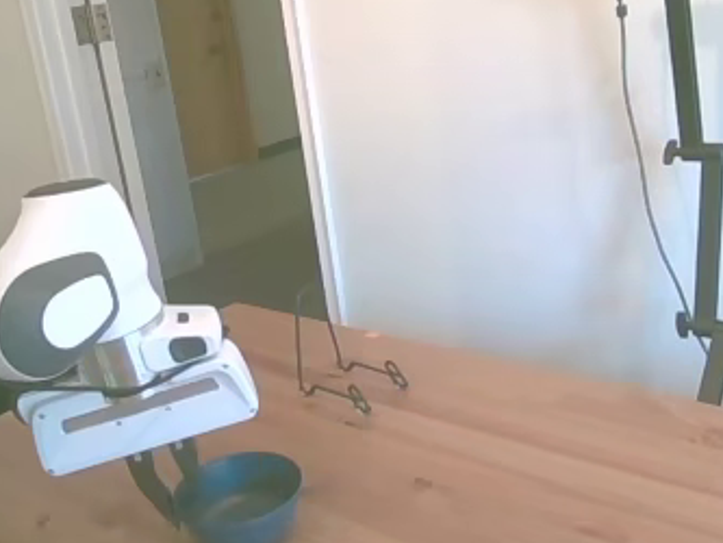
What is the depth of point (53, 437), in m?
0.757
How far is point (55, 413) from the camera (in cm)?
75.1
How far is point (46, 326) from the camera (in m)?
0.626
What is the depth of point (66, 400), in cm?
75.0
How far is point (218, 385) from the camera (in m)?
0.771
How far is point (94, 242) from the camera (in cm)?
68.9
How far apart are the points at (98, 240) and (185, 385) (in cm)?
16.3
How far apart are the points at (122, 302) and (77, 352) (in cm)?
7.4
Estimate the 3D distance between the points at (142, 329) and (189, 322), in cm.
4.9
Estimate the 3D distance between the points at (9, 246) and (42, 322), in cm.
7.5
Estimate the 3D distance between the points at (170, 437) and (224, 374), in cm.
7.9
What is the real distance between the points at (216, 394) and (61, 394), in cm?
13.3
